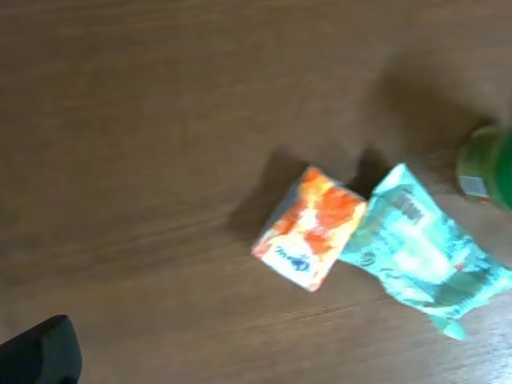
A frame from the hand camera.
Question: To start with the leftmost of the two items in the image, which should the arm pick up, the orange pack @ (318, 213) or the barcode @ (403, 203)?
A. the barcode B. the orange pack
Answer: B

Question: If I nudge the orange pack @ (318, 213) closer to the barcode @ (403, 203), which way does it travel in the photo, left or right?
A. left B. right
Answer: B

